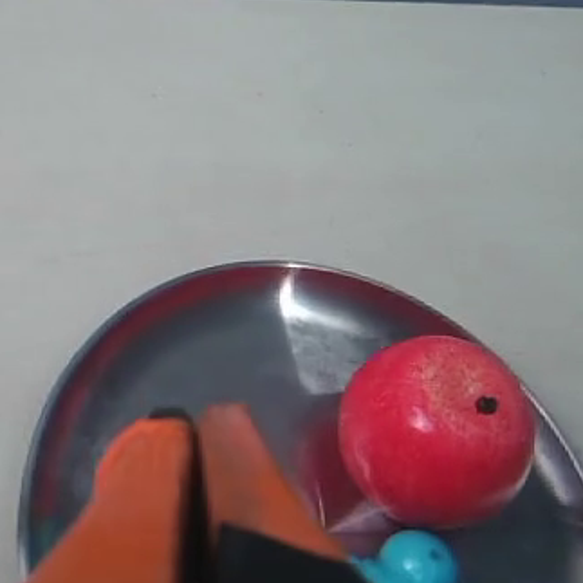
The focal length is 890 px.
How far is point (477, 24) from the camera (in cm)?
64.5
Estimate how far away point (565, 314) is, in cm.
48.7
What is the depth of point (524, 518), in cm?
38.9
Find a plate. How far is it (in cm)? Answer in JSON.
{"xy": [271, 336], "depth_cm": 42.7}
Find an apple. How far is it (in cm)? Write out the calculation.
Location: (435, 423)
Edge pixels: (340, 432), (535, 432)
Size in the image = 535 - 340 = 195 px
Real size ≈ 7.6 cm
Depth = focal length · real size / size in the image = 890 · 7.6 / 195 = 34.7 cm
